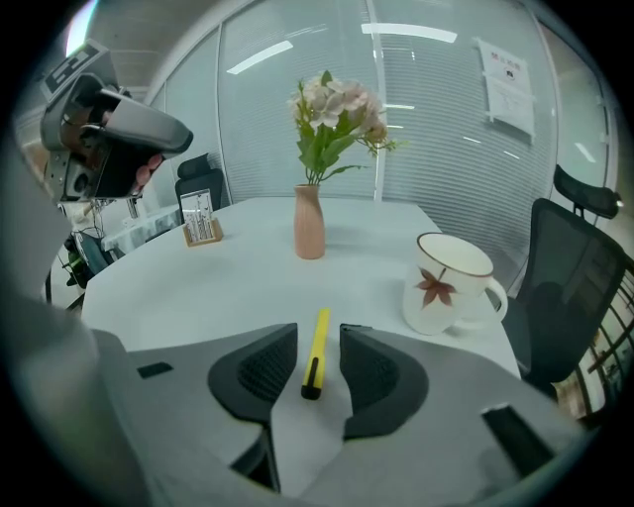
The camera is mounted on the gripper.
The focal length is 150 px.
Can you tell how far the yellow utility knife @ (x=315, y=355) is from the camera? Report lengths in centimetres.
12.8 cm
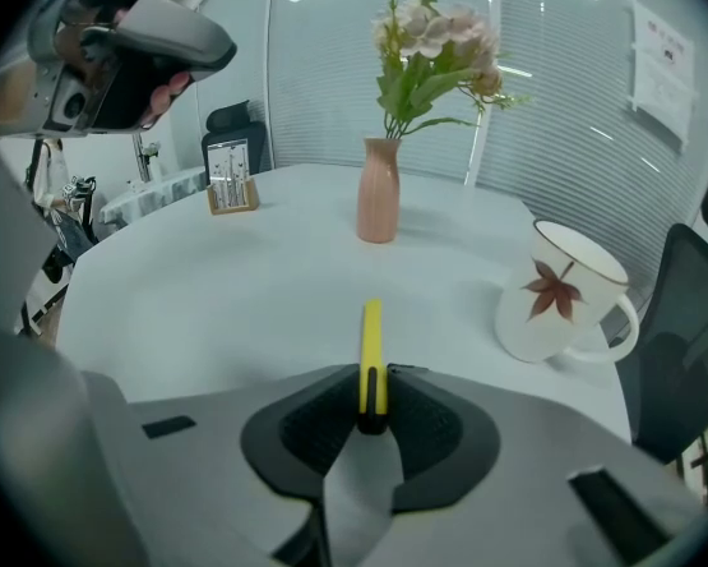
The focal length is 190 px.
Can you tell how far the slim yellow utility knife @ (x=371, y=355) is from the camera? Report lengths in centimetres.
12.3 cm
